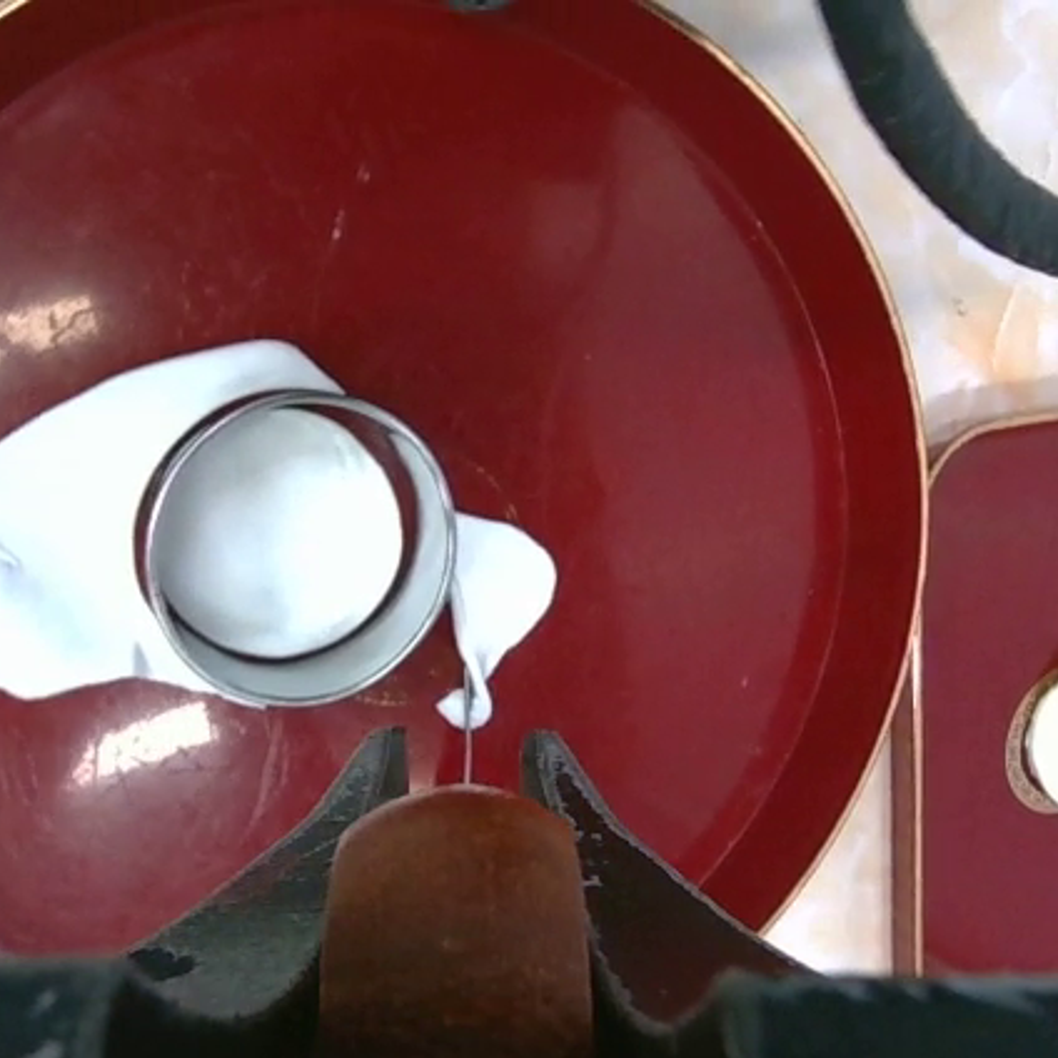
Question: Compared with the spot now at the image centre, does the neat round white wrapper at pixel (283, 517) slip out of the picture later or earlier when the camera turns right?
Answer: Earlier.

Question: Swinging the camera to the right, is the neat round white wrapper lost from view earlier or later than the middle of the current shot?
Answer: Earlier.

